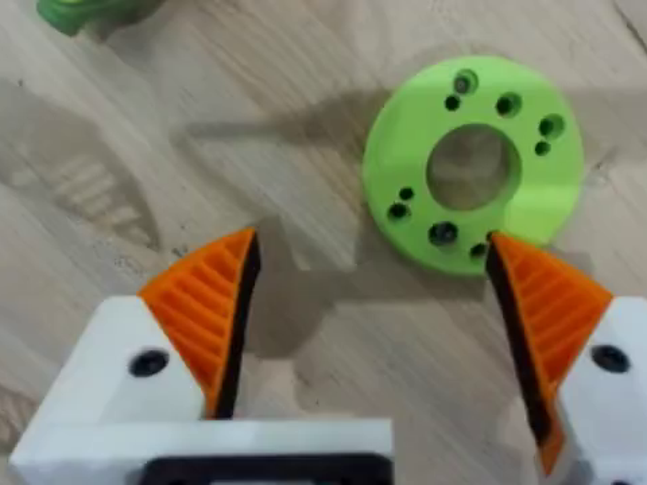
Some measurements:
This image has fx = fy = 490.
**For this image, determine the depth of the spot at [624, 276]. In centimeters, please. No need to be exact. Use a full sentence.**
The spot at [624, 276] lies at roughly 21 centimeters from the camera.

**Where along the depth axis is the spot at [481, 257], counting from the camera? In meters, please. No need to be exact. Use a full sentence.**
Along the camera's viewing axis, the spot at [481, 257] is 0.20 meters out.

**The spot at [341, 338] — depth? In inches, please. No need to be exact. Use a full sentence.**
The range from the camera to the spot at [341, 338] is 9 inches.

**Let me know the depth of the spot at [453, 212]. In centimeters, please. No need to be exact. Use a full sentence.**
The z-distance from the camera to the spot at [453, 212] is 20 centimeters.

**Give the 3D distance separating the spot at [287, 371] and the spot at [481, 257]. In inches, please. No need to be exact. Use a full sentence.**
Between the spot at [287, 371] and the spot at [481, 257], the distance is 4 inches.

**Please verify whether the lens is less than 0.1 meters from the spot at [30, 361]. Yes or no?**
No

